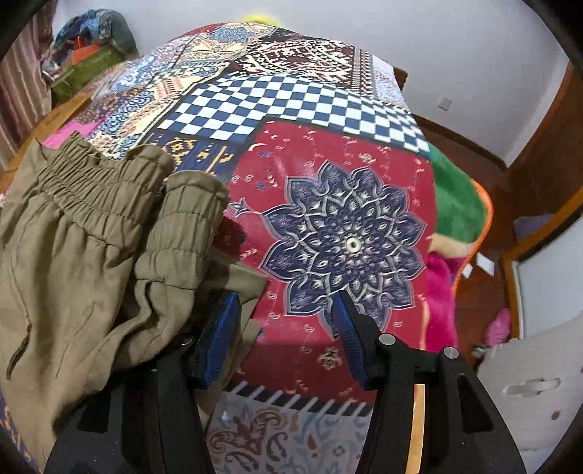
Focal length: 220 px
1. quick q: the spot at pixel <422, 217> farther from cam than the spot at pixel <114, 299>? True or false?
True.
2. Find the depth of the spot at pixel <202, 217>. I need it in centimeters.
Around 9.1 cm.
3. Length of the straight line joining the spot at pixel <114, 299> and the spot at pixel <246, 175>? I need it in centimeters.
About 11.6 cm.
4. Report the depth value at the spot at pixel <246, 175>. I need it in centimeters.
Its depth is about 15.2 cm.
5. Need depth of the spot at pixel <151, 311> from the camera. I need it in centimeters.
I'd say 7.6 cm.
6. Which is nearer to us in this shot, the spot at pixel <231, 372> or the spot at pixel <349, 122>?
It's the spot at pixel <231, 372>.
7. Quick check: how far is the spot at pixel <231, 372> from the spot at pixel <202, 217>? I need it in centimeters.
8.2 cm or so.
